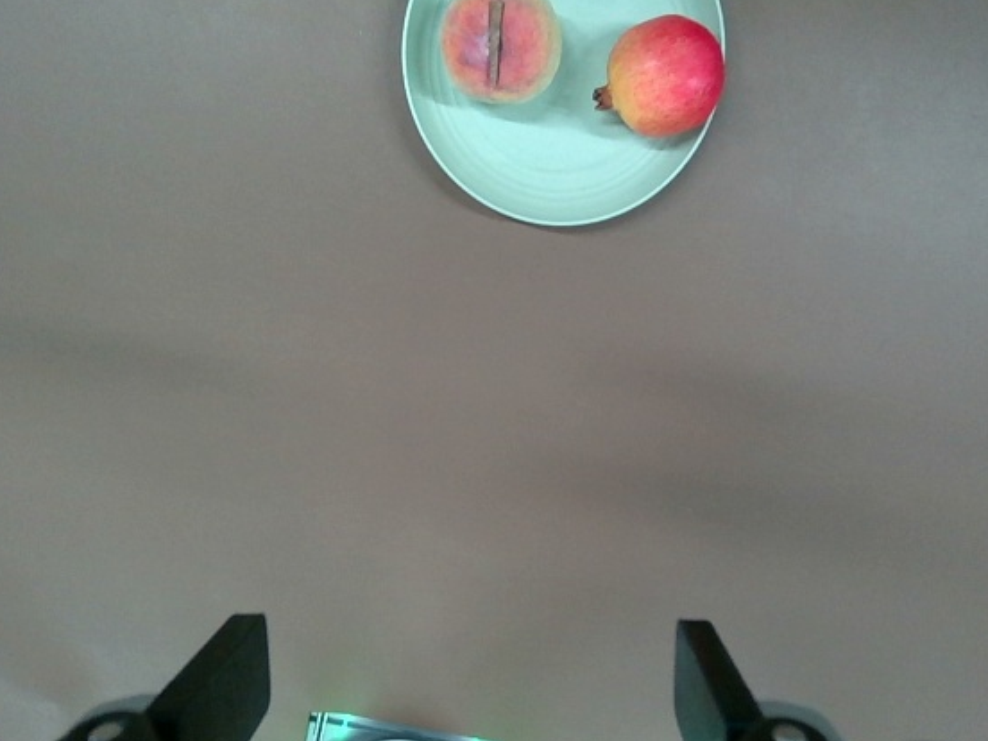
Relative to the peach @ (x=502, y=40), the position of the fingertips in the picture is lower.
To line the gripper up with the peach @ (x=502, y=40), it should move 0.00 meters right and 0.24 meters up.
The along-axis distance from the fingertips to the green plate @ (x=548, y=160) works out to 0.38 meters.
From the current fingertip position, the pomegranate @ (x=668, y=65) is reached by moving 0.11 meters right, 0.23 meters up and 0.30 meters forward.
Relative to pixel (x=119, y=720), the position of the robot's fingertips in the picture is higher.
